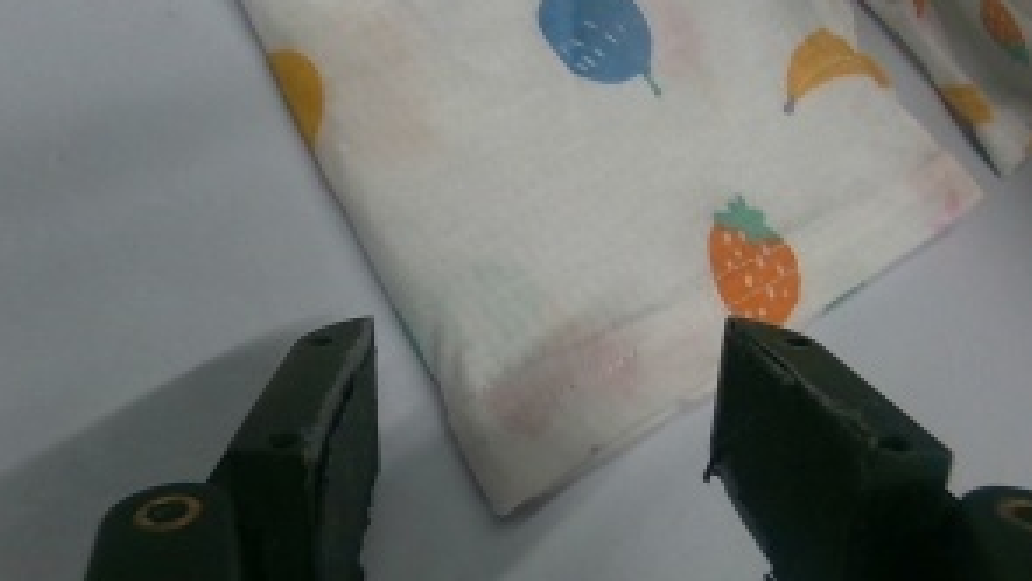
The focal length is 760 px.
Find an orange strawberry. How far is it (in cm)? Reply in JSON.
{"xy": [753, 260], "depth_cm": 15.6}
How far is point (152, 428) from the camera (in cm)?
10.0
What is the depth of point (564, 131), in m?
0.148
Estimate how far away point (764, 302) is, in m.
0.153
